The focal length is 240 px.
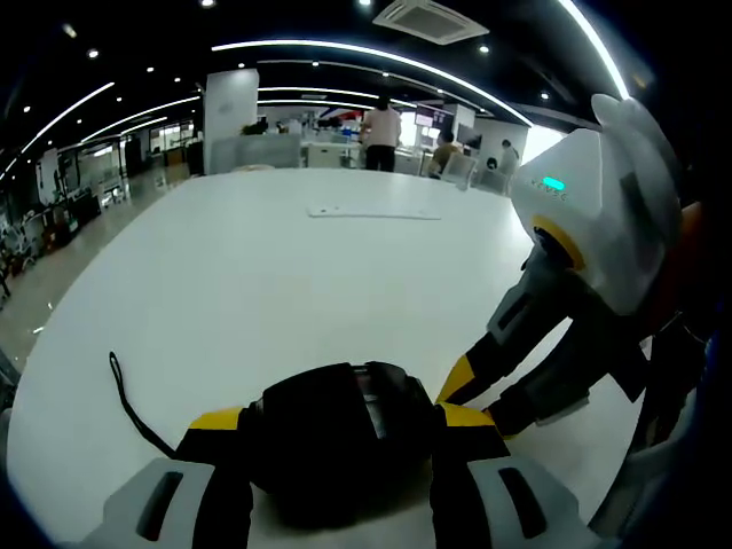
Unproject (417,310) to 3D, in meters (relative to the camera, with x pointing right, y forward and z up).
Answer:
(0.055, 0.253, -0.037)

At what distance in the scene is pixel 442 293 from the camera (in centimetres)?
28.6

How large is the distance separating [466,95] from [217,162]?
19.826 feet

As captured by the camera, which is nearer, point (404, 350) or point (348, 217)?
point (404, 350)

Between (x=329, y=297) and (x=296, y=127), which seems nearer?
(x=329, y=297)

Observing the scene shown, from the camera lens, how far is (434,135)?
3.383 meters

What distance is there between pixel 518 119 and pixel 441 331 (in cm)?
659.8

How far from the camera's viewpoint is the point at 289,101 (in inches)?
185.01

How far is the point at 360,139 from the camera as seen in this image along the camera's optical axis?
289.7cm

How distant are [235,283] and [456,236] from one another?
1.322ft

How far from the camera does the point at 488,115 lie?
15.820 ft

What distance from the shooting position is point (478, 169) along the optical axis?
10.728 ft

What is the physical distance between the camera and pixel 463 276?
329 mm

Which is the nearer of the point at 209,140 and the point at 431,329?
the point at 431,329

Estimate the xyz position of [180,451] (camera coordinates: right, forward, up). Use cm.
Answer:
(-6.3, 4.8, -6.0)

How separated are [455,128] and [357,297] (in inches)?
166.72

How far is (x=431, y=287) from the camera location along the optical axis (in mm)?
293
